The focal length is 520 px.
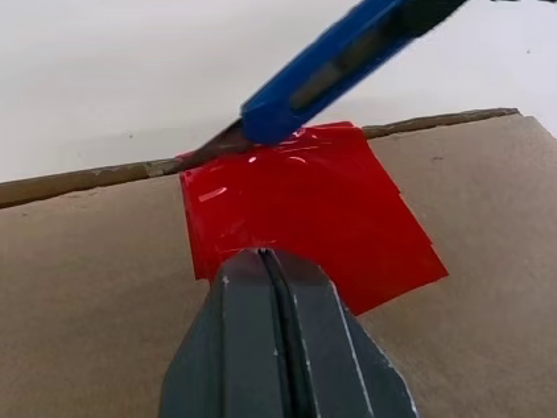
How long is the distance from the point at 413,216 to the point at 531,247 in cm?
2.7

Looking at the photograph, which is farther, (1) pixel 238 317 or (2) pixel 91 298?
(2) pixel 91 298

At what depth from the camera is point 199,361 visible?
0.215 ft

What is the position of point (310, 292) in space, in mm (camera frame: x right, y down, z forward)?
(4, 12, 74)

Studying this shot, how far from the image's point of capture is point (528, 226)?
128 mm

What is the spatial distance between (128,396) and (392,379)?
0.05 m

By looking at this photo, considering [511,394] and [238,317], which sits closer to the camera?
[238,317]

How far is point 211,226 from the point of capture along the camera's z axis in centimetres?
11.5

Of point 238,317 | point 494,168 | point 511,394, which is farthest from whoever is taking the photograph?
point 494,168

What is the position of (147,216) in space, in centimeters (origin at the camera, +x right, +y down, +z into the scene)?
(-3.0, 0.2, 11.7)

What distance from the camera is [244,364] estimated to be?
0.202 ft

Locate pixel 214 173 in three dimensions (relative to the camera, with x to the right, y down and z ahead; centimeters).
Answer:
(-1.6, -0.9, 12.7)

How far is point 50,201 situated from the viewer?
0.12 meters

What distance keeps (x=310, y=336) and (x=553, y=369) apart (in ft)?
0.21

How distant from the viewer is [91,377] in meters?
0.09

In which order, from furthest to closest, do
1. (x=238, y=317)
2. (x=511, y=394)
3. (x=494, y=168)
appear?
(x=494, y=168), (x=511, y=394), (x=238, y=317)

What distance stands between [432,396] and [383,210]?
0.04m

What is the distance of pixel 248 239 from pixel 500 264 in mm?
56

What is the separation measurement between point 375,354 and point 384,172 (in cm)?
7.5

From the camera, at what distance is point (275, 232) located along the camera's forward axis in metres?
0.12

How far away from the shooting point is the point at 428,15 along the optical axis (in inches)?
4.70

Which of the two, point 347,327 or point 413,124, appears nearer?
point 347,327

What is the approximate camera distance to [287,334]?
6.7 cm
